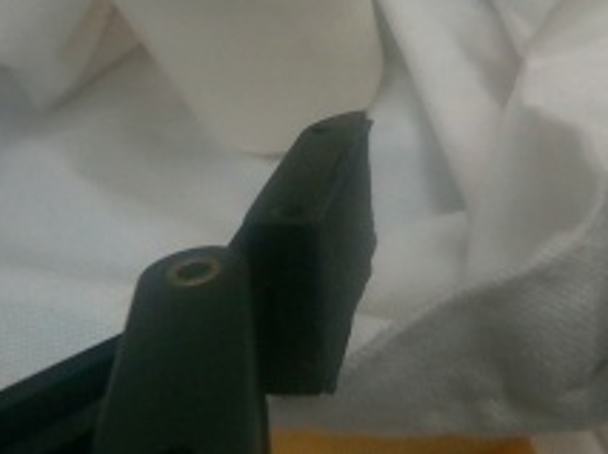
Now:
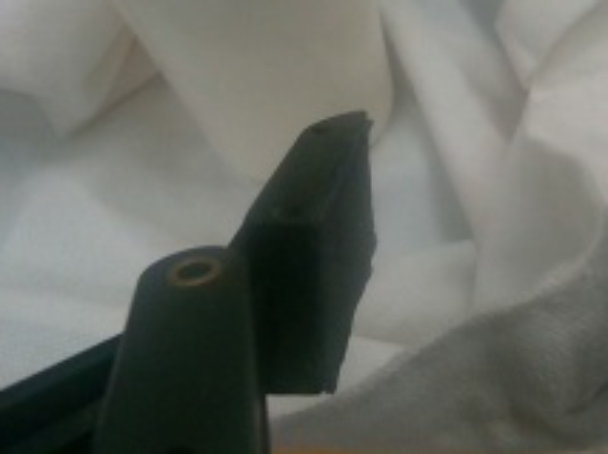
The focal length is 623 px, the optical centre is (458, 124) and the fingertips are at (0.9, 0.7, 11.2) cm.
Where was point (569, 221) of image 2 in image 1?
[566, 190]
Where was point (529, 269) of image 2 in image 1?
[524, 241]
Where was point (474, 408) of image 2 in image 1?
[465, 387]
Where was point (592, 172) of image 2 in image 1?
[590, 141]
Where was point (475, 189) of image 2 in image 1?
[468, 160]
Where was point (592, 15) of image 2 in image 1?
out of view
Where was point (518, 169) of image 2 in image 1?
[513, 139]
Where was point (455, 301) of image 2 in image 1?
[446, 274]
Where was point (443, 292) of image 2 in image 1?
[434, 265]
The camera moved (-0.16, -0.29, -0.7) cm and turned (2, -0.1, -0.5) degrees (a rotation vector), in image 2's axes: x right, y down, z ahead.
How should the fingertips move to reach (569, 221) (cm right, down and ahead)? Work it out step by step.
In image 1: (566, 190)
Lens distortion: small
Corrected for the turn = (566, 190) rotated by (-2, 0.1, 0.5) degrees = (567, 213)
Disparity in y = 213 - 221 = -8 px, too small to triangulate
Depth ~ 13.7 cm
Right of the camera = (x - centre x) * depth / focal length = (569 - 458) * 13.7 / 623 = 2.4 cm
Down from the camera = (y - centre y) * depth / focal length = (221 - 124) * 13.7 / 623 = 2.1 cm
Offset = (right, down, depth) - fingertips = (2.4, 2.1, 13.7) - (0.9, 0.7, 11.2) = (1.5, 1.4, 2.5) cm
Between the fingers? no
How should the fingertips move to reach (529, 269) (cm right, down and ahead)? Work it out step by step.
In image 1: (524, 241)
Lens distortion: small
Corrected for the turn = (524, 241) rotated by (-2, 0.1, 0.5) degrees = (524, 264)
Disparity in x = 524 - 529 = -5 px, too small to triangulate
Depth ~ 14.5 cm
Right of the camera = (x - centre x) * depth / focal length = (529 - 458) * 14.5 / 623 = 1.7 cm
Down from the camera = (y - centre y) * depth / focal length = (269 - 124) * 14.5 / 623 = 3.4 cm
Offset = (right, down, depth) - fingertips = (1.7, 3.4, 14.5) - (0.9, 0.7, 11.2) = (0.8, 2.7, 3.3) cm
Between the fingers? no
